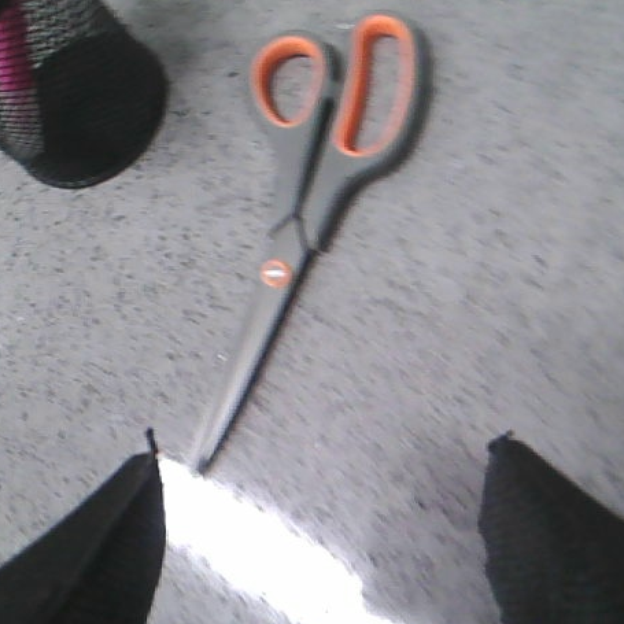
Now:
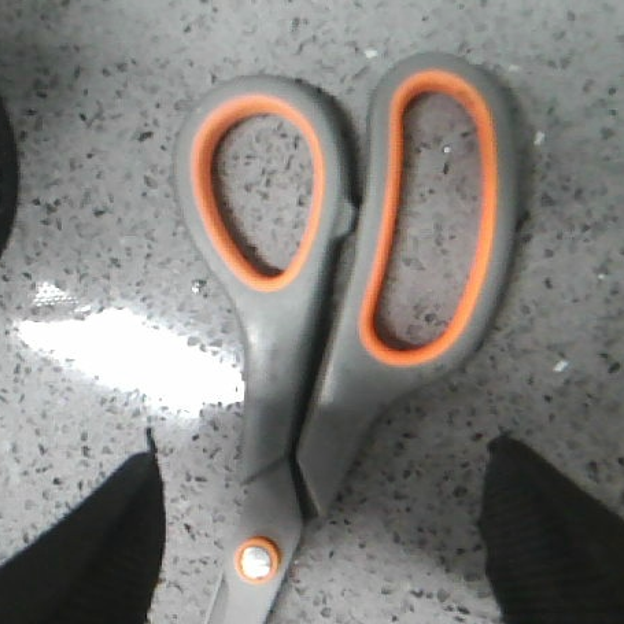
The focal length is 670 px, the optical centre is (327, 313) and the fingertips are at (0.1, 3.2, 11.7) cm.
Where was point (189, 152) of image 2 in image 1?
[254, 69]
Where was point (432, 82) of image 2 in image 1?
[380, 23]
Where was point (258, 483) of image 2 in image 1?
[278, 230]
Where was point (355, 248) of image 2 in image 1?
[338, 105]
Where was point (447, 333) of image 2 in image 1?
[386, 140]
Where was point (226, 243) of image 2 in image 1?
[270, 110]
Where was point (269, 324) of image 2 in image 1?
[288, 142]
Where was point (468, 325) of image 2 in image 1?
[398, 134]
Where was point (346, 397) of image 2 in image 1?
[328, 176]
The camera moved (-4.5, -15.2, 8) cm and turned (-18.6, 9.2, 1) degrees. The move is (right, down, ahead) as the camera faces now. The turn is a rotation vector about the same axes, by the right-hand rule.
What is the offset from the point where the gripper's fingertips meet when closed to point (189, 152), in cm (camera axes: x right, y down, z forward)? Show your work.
In image 1: (254, 69)
Lens distortion: small
Corrected for the turn = (254, 69) rotated by (18.6, -9.2, -1) degrees = (106, -235)
Shift in y = -235 - 152 = -387 px
Pixels from centre = -235 - 313 = -548 px
Depth = (focal length × move down - pixels from centre × move ahead) / shift = (670 × (-15.2) - (-548) × 8) / (-387) = (-10184 - (-4384)) / (-387) = -5800 / (-387) = 15.0 cm
Right of the camera = (x - centre x) × depth / focal length = (189 - 327) × 15.0 / 670 = -3.1 cm
Down from the camera = (y - centre y) × depth / focal length = (152 - 313) × 15.0 / 670 = -3.6 cm
From the fingertips = (right, down, depth) - fingertips = (-3.1, -3.6, 15.0) - (0.1, 3.2, 11.7) = (-3.2, -6.8, 3.3) cm
Would the fingertips close on that exact spot? no
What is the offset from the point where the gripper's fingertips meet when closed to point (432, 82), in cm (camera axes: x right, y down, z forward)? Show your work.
In image 1: (380, 23)
Lens distortion: small
Corrected for the turn = (380, 23) rotated by (18.6, -9.2, -1) degrees = (262, -291)
Shift in y = -291 - 82 = -373 px
Pixels from centre = -291 - 313 = -604 px
Depth = (focal length × move down - pixels from centre × move ahead) / shift = (670 × (-15.2) - (-604) × 8) / (-373) = (-10184 - (-4832)) / (-373) = -5352 / (-373) = 14.3 cm
Right of the camera = (x - centre x) × depth / focal length = (432 - 327) × 14.3 / 670 = 2.2 cm
Down from the camera = (y - centre y) × depth / focal length = (82 - 313) × 14.3 / 670 = -4.9 cm
From the fingertips = (right, down, depth) - fingertips = (2.2, -4.9, 14.3) - (0.1, 3.2, 11.7) = (2.1, -8.1, 2.6) cm
Would the fingertips close on that exact spot? no
